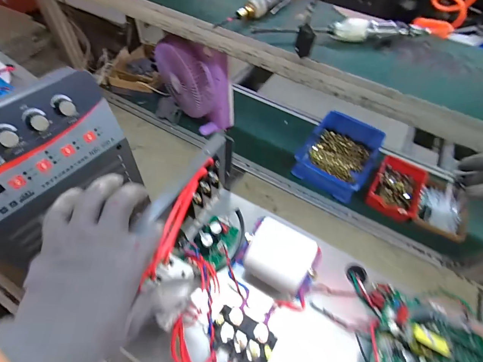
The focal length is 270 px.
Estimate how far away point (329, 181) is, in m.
0.854
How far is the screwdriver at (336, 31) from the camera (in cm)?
61.1
